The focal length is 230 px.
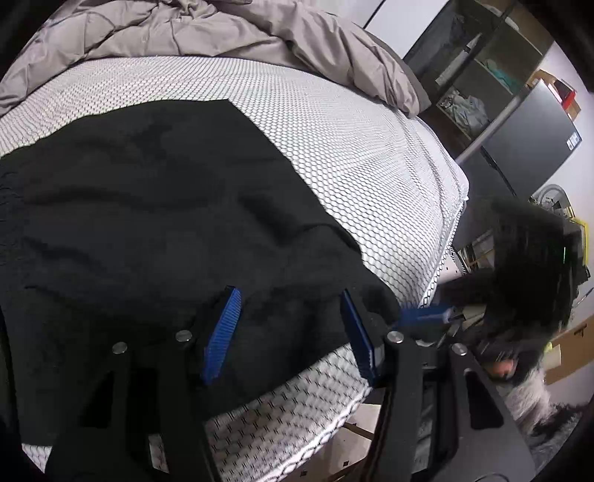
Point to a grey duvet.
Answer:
(185, 29)

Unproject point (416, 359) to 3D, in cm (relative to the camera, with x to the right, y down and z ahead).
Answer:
(4.3, 4.3, 6.1)

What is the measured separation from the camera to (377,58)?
0.467 m

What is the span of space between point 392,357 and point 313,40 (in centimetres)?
66.0

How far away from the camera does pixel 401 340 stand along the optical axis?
7.4 centimetres

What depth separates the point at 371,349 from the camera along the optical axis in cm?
7.1

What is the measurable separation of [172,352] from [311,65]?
659 millimetres

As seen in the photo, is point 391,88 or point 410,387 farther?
point 391,88

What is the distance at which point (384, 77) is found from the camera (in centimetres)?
48.4

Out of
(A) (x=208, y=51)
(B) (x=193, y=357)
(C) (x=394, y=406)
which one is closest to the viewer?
(C) (x=394, y=406)

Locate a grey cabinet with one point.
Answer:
(534, 137)

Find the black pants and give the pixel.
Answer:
[148,207]

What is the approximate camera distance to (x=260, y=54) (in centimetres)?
45.2

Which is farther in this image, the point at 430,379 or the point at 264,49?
the point at 264,49

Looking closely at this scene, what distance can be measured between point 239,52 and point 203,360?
2.053 ft

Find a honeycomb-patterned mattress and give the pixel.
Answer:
(334, 122)

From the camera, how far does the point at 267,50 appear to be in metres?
0.450

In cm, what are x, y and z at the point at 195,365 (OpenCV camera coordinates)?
(-3.2, 4.4, 6.4)

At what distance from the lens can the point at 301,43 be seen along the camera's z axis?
438mm

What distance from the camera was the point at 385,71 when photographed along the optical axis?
0.479 m
